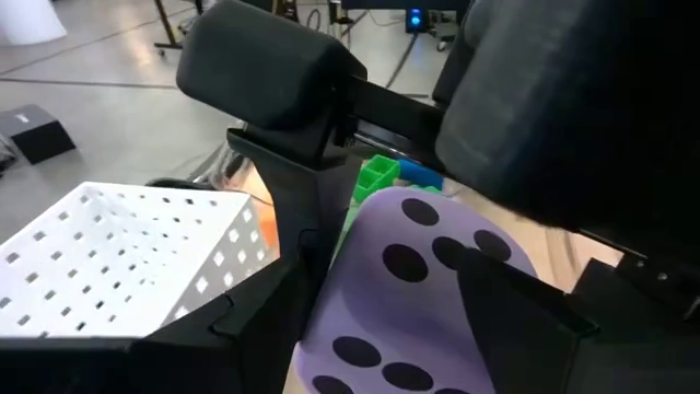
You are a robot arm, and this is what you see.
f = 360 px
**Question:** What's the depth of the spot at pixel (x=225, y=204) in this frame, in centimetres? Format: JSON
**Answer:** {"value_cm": 25.1}

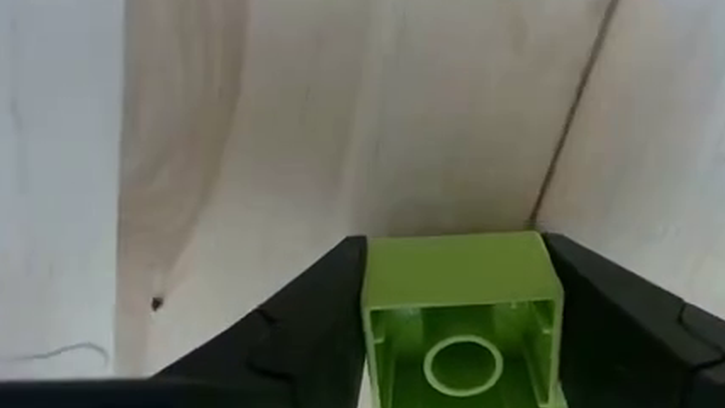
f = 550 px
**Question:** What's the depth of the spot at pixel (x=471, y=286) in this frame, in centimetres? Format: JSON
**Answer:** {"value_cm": 8.9}

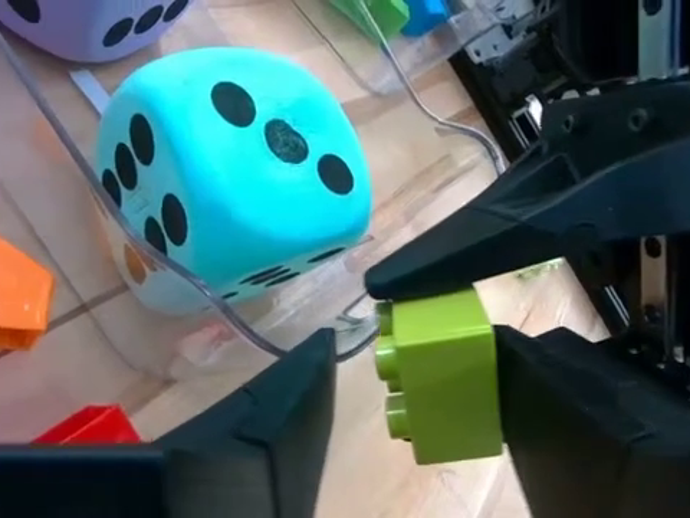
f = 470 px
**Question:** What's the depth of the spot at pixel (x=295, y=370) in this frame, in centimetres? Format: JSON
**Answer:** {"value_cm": 8.1}

